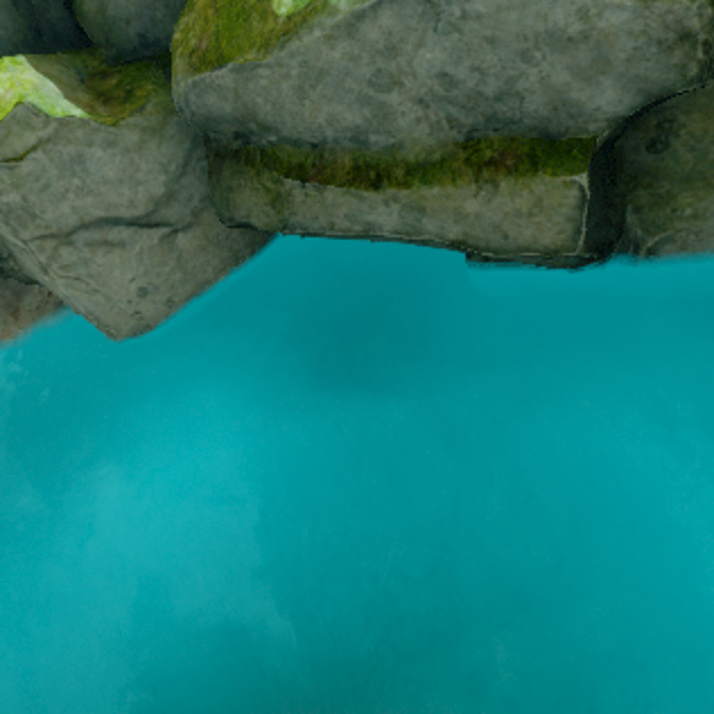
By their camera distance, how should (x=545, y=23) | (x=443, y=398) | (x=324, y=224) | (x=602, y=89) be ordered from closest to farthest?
(x=545, y=23) → (x=602, y=89) → (x=324, y=224) → (x=443, y=398)

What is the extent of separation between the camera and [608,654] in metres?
9.87

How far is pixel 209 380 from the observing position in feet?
38.4

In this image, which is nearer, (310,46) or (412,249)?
(310,46)

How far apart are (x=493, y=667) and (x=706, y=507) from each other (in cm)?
348

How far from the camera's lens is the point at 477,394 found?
1064 centimetres

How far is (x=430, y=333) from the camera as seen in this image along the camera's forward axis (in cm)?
1153

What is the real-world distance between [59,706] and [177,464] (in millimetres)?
3999

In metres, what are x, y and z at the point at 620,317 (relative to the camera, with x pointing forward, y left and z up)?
(10.44, -3.38, 0.62)

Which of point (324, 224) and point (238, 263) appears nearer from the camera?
point (324, 224)

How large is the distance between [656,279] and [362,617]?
20.0 ft

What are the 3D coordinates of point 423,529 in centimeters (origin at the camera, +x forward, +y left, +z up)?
(1102, -82, -234)

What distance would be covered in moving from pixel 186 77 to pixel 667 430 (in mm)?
7570

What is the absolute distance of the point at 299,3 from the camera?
8375 millimetres

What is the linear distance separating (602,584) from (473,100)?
19.8ft

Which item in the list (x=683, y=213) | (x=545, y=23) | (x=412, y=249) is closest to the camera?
(x=545, y=23)

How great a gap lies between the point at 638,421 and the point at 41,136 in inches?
332

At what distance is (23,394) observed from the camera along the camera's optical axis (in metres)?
12.3

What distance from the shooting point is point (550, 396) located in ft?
33.6

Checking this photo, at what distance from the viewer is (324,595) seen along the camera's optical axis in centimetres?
1118

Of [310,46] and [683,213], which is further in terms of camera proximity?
[683,213]

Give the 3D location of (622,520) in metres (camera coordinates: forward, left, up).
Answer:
(9.70, -3.01, -1.83)

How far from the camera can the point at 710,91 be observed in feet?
27.8
